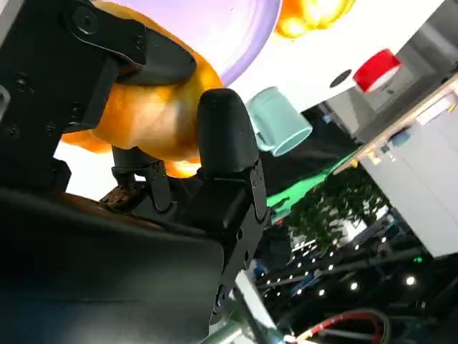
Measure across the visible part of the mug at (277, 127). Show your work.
Actual span ≈ 11.2 cm
Opposite edges: (252, 97), (294, 147)
Span in pixels = √((294 − 252)² + (147 − 97)²) = 65 px
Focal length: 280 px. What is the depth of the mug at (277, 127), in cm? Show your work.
Distance = focal length × actual span / span in pixels = 280 × 11.2 / 65 = 48.2 cm
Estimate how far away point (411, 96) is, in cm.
167.6
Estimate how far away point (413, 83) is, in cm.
164.8
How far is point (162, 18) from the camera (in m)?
0.243
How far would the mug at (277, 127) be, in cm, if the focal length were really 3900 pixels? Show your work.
Distance = focal length × actual span / span in pixels = 3900 × 11.2 / 65 = 672.0 cm
